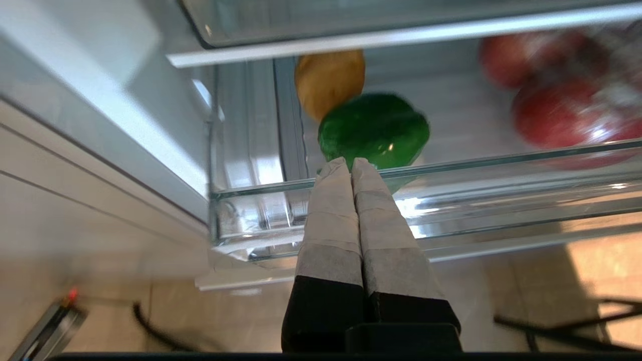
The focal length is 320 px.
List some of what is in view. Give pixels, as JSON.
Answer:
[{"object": "potato", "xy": [328, 80]}, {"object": "drawer", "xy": [451, 200]}]

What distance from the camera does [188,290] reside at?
102.1 cm

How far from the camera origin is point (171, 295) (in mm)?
1014

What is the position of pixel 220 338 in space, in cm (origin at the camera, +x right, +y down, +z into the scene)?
(-30.5, 47.0, 96.8)

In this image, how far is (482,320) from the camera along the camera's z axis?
987 millimetres

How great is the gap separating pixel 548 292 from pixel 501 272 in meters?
0.132

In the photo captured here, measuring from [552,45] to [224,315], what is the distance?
3.386ft

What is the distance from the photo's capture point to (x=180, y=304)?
3.293ft

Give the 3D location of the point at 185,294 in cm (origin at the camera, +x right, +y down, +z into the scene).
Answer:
(-43.0, 35.5, 101.6)

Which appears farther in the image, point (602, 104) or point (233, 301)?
point (233, 301)

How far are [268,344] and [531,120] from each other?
0.964 m

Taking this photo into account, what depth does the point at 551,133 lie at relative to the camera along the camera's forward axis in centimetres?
22.2

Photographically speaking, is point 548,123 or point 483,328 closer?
point 548,123

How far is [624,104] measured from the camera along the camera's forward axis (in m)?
0.201

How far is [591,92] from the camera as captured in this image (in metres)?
0.204

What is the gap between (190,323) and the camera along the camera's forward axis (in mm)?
980

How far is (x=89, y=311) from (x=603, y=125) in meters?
1.218
